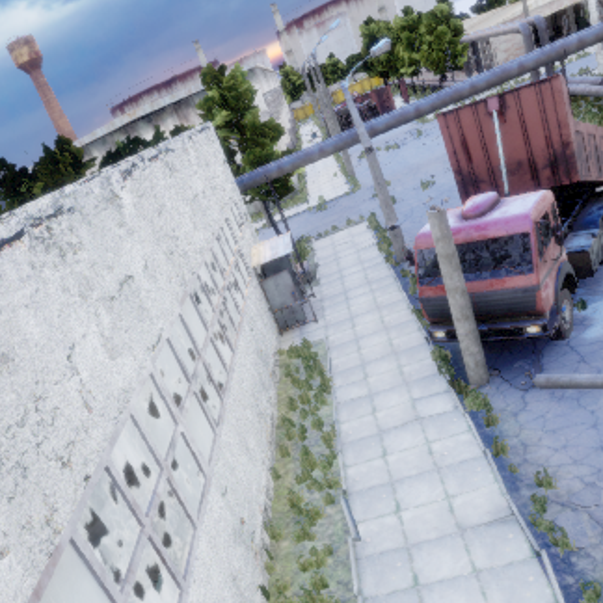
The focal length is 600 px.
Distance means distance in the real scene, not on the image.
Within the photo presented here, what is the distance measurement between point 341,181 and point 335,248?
1810 cm

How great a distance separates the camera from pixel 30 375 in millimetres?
6116

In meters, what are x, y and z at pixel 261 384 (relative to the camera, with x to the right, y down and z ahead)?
(-1.19, 2.42, 16.82)

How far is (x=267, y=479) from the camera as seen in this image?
13.8 m

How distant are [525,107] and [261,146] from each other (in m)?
16.6

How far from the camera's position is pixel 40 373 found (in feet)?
20.7

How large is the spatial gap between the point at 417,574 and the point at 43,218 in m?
8.38

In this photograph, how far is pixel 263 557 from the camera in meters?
11.4

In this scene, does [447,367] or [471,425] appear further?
[447,367]

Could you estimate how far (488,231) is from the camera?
46.8ft

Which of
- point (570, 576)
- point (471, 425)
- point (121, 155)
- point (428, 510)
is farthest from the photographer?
point (121, 155)

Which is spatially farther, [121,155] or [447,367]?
[121,155]

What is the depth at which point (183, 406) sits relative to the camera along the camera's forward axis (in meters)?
10.3

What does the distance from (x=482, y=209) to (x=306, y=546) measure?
8.70m

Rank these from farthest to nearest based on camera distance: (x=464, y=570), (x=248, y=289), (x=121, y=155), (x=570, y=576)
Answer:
(x=121, y=155) > (x=248, y=289) > (x=464, y=570) > (x=570, y=576)

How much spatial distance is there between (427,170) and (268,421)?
27997 millimetres

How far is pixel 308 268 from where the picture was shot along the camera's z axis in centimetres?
2778

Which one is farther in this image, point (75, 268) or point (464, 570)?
point (464, 570)

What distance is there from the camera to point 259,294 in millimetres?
21728

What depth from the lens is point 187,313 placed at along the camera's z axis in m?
27.4

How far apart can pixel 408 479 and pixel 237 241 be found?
11.4m

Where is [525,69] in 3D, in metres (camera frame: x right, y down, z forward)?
(8.54, -8.77, 25.30)

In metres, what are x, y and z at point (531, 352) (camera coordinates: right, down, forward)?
(5.74, 1.38, 15.55)
